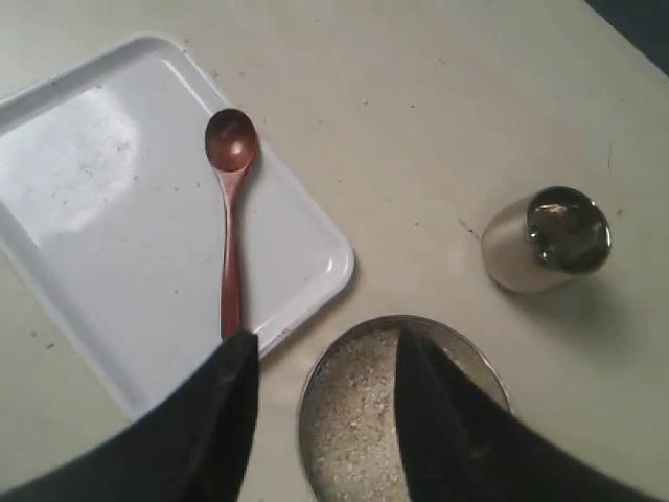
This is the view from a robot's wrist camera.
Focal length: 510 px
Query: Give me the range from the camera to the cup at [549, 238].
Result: The cup at [549, 238] sits about 15.2 inches away.
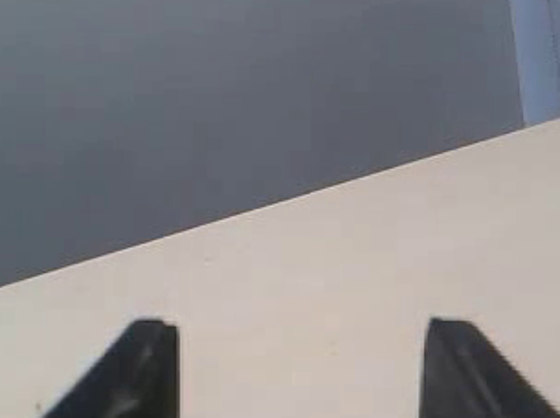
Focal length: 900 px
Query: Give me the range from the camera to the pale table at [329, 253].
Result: The pale table at [329, 253] sits about 24.1 inches away.
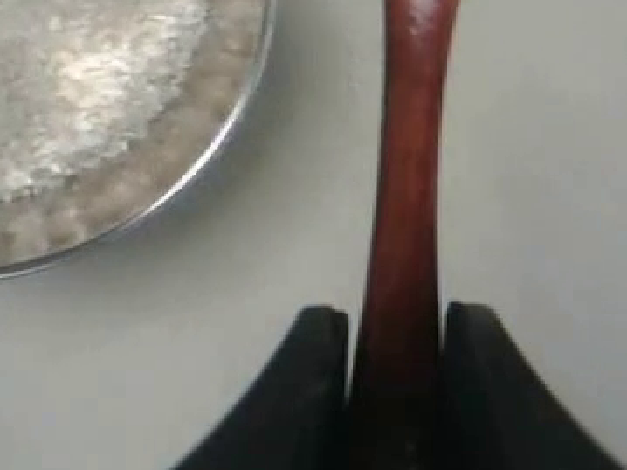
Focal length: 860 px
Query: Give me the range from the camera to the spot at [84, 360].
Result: The spot at [84, 360] sits about 12.5 inches away.
